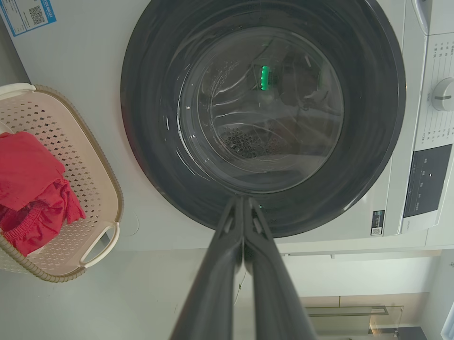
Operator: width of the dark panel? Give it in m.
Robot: 0.061 m.
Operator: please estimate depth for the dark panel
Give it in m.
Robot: 0.415 m.
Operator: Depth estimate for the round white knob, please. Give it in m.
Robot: 0.344 m.
